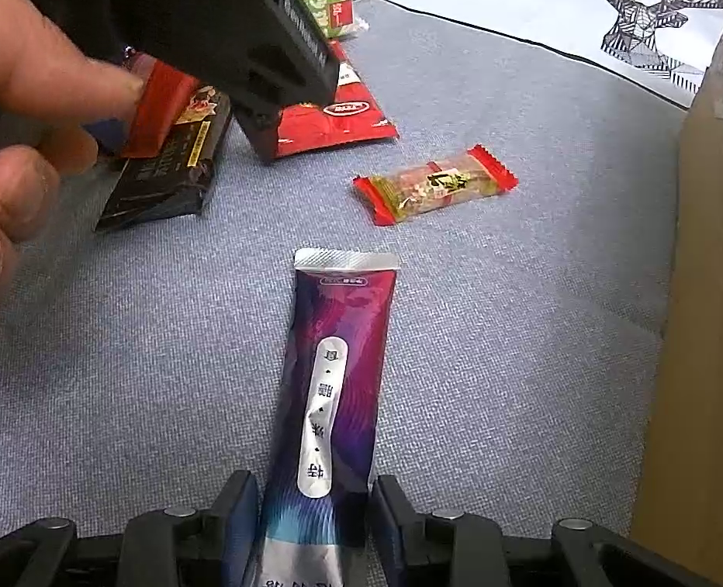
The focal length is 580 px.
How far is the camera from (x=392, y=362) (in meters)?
0.216

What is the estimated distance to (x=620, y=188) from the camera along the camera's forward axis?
0.286 meters

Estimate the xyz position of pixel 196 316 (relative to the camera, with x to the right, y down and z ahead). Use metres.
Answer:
(-0.067, 0.009, 0.229)

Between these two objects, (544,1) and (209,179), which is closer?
(209,179)

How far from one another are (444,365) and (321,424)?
77 millimetres

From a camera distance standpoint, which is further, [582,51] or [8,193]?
[582,51]

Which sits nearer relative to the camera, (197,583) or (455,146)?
(197,583)

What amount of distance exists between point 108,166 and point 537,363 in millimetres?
240

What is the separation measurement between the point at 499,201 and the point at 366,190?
0.065 meters

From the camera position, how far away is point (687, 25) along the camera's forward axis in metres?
0.400

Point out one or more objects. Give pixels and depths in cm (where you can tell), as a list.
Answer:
- grey cushion (515, 313): 23.1 cm
- purple stick sachet (333, 391)

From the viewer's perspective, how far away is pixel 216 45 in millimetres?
182

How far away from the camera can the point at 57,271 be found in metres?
0.244

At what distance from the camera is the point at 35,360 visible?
0.703ft

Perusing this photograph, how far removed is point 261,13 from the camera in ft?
0.551

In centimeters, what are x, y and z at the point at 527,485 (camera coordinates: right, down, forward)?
(5.8, 6.4, 18.4)

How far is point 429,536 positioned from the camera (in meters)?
0.097

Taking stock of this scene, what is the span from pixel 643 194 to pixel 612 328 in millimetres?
102
